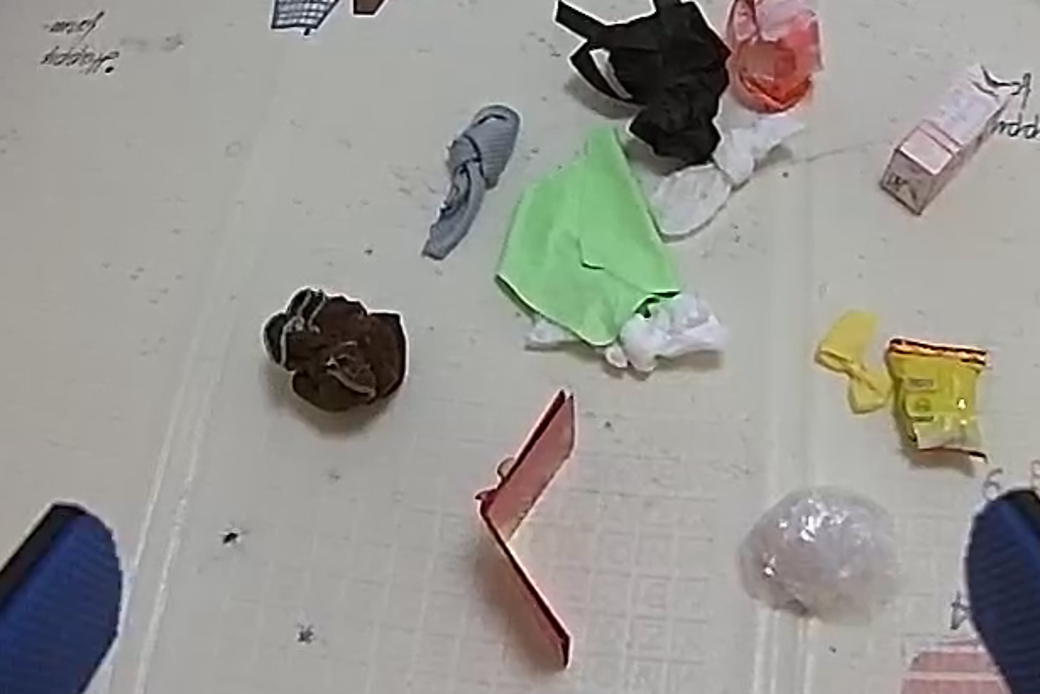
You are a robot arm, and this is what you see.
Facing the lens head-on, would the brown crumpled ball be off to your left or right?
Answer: right
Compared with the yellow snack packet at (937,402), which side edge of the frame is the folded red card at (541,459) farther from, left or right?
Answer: right
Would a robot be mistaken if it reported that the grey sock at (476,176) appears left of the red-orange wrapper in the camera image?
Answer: no
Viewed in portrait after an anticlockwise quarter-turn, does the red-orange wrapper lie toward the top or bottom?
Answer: top
